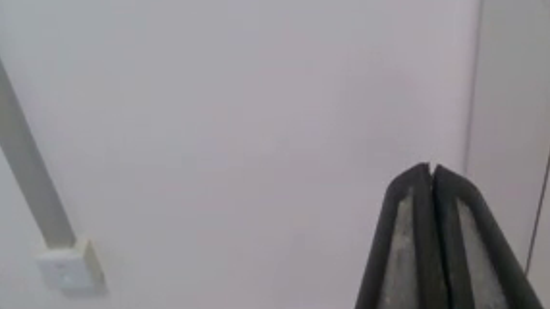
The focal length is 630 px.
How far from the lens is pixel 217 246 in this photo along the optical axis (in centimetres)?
84.7

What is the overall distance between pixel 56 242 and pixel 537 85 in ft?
2.094

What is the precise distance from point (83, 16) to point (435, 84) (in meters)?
0.373

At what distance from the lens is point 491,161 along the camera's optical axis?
597mm

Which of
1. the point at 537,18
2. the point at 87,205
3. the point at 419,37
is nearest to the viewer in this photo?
the point at 537,18

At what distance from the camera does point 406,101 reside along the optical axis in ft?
2.315

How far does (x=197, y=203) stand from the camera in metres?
0.809

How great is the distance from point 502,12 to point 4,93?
528mm

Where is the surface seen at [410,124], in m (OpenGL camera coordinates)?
(0.158, 0.035, -0.722)

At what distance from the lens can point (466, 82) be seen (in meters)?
0.686

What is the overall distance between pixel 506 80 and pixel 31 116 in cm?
52.1

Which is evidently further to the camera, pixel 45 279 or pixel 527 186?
pixel 45 279

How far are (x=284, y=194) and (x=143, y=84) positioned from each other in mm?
209

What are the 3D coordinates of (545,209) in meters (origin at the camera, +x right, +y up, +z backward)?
(0.208, -0.041, -0.456)

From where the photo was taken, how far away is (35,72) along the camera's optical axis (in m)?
0.724

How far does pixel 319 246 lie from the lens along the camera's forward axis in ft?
2.747

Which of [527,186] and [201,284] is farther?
[201,284]

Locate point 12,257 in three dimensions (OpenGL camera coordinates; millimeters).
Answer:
(-343, -139, -877)

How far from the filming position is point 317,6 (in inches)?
25.98

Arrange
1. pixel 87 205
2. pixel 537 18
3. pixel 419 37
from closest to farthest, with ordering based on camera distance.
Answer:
pixel 537 18 < pixel 419 37 < pixel 87 205

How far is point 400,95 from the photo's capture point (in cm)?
70.4

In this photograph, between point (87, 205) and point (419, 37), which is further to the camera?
point (87, 205)

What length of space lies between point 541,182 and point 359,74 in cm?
29.3
